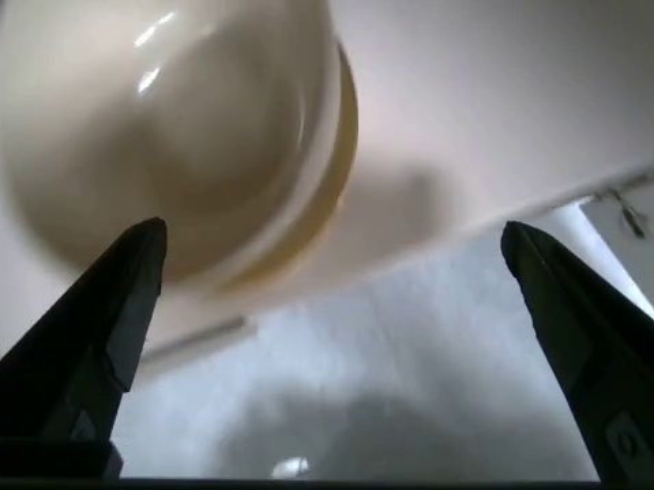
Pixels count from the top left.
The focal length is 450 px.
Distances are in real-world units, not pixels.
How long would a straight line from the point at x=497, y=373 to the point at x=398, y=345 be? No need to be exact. 12 cm
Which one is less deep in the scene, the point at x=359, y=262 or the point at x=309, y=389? the point at x=359, y=262
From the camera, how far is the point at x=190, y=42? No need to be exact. 20 cm
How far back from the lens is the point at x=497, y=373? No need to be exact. 54 cm
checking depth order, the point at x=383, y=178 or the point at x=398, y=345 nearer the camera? the point at x=383, y=178
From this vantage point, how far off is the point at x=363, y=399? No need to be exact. 60 cm
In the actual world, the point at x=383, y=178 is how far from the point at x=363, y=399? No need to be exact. 48 cm
